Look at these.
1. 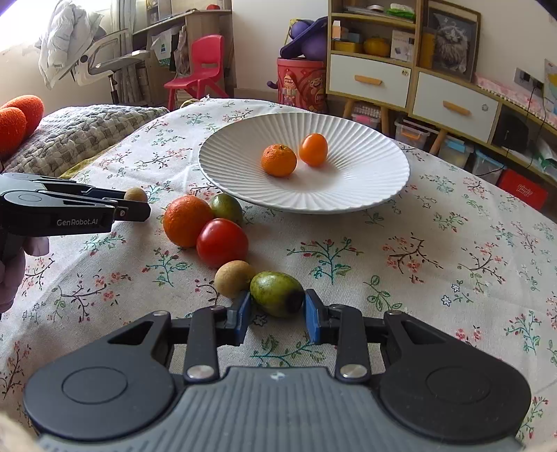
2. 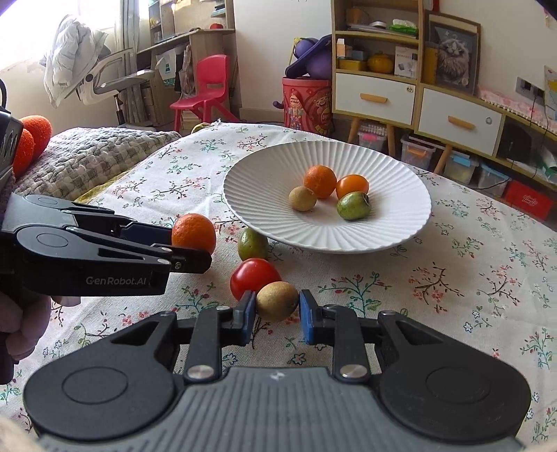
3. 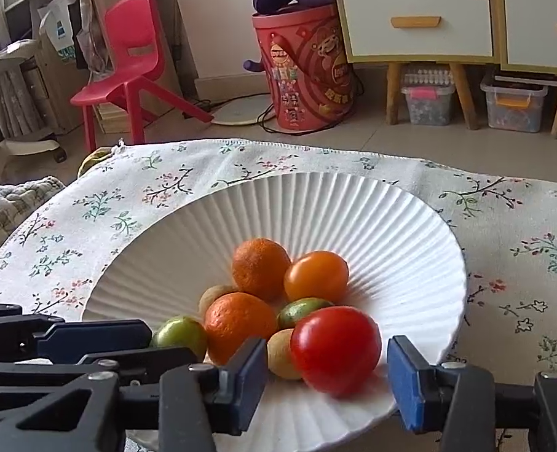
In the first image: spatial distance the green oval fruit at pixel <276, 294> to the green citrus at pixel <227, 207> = 10 centimeters
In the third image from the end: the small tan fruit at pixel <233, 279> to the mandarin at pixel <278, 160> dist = 14 centimeters
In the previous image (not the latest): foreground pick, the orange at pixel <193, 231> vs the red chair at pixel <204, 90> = The orange
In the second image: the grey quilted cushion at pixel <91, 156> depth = 36 centimeters
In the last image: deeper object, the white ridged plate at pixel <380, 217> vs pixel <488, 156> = Pixel <488, 156>
